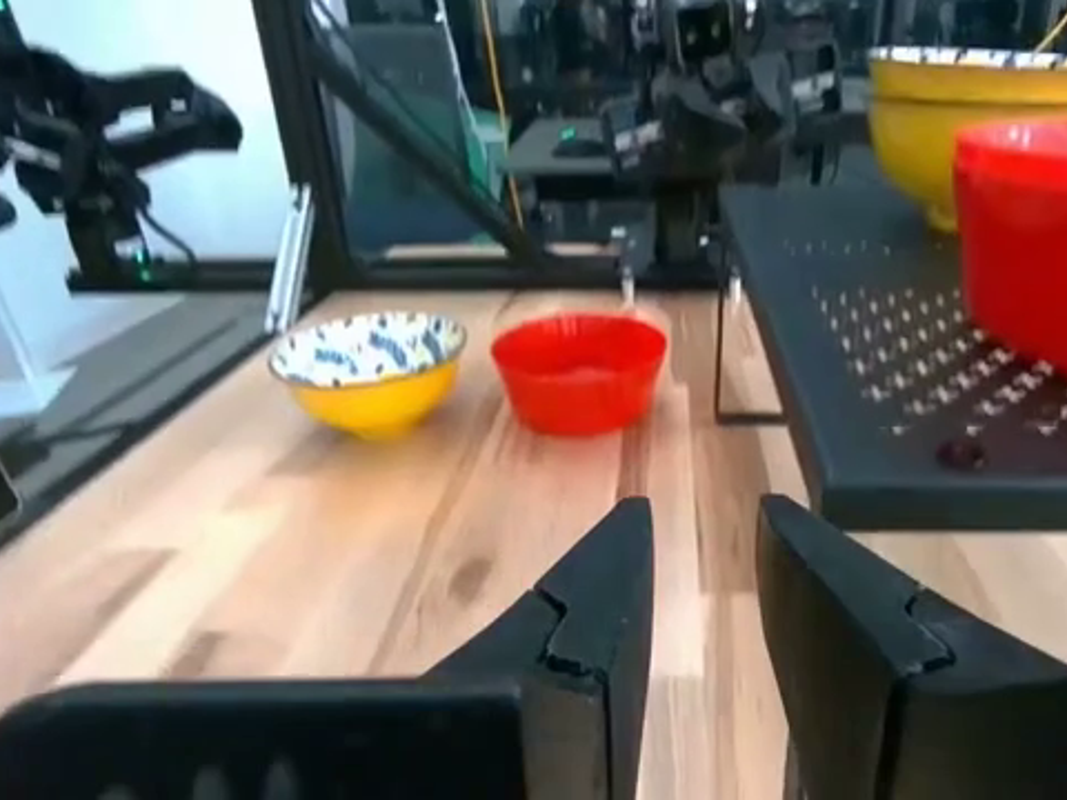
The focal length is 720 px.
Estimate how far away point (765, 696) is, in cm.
28.4
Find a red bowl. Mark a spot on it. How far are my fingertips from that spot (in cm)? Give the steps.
Where the fingertips would meet: pixel (708, 525), depth ≈ 10.9 cm
Red bowl: pixel (576, 358), depth ≈ 54.6 cm
Ahead = object depth - fingertip depth = 54.6 - 10.9 = 43.7 cm
Right of the fingertips ≈ -5.7 cm
Down from the fingertips ≈ -5.1 cm
Straight-line distance = √(ahead² + right² + down²) = √(43.7² + (-5.7)² + (-5.1)²) = 44.4 cm
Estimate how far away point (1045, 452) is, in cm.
14.5
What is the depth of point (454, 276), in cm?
76.0
